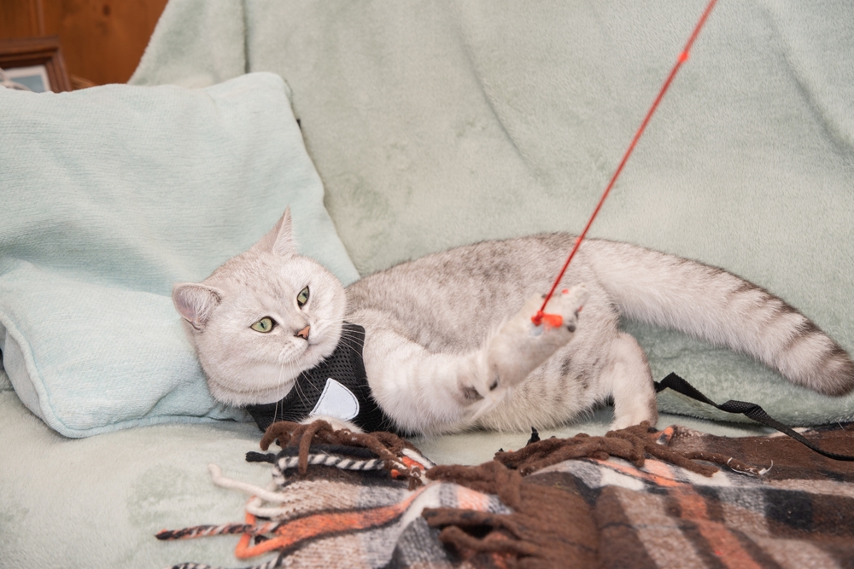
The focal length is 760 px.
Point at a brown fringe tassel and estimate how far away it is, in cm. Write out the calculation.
Position in the image: (342, 438)
Opposite edges: (266, 431), (419, 468)
Apparent size = sqrt((419 - 266)^2 + (468 - 431)^2) = 157 px
True size: about 10.5 cm
Depth = focal length * true size / apparent size = 760 * 10.5 / 157 = 50.8 cm
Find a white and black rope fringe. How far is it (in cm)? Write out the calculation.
Position in the image: (330, 462)
Opposite edges: (276, 461), (384, 463)
Apparent size = sqrt((384 - 276)^2 + (463 - 461)^2) = 108 px
True size: about 6.9 cm
Depth = focal length * true size / apparent size = 760 * 6.9 / 108 = 48.6 cm
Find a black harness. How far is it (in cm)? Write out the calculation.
Position in the image: (330, 391)
Opposite edges: (256, 421), (365, 375)
Apparent size = sqrt((365 - 256)^2 + (421 - 375)^2) = 118 px
True size: about 9.6 cm
Depth = focal length * true size / apparent size = 760 * 9.6 / 118 = 61.8 cm
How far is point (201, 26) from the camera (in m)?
0.87
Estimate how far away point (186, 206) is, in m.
0.71
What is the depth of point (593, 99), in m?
0.70
